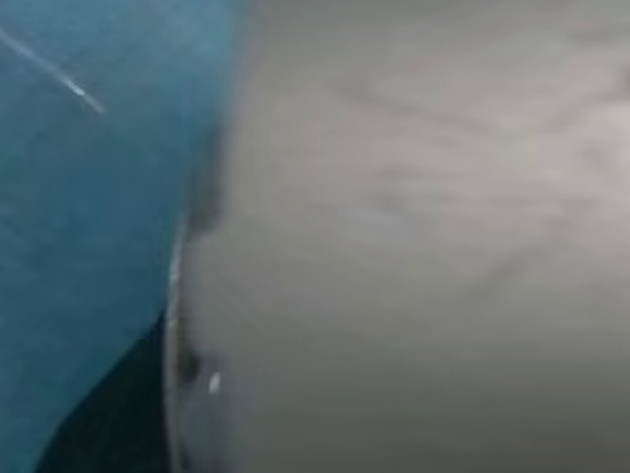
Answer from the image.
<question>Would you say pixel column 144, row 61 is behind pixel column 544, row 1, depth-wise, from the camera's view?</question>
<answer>Yes</answer>
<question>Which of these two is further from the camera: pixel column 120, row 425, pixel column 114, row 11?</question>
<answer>Pixel column 114, row 11</answer>
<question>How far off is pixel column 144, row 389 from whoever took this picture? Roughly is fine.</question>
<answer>Roughly 8cm</answer>
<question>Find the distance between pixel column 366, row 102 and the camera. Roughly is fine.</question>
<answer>Roughly 6cm</answer>
